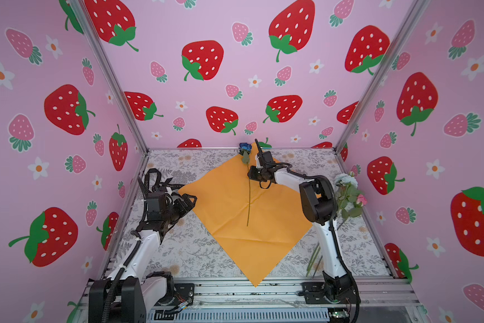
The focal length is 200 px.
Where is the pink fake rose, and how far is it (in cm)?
(361, 201), 96.1 cm
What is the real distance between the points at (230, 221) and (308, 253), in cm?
36.0
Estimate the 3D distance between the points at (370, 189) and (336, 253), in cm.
50.7
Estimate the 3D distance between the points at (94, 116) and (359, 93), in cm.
121.8
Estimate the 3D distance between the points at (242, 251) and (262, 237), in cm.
10.4
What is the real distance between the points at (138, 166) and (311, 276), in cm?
106.3
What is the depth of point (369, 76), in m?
0.946
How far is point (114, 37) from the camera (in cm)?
81.2
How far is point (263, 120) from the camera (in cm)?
113.0
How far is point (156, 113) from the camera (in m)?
1.099
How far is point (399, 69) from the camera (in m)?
0.830
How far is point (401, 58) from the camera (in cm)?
82.3
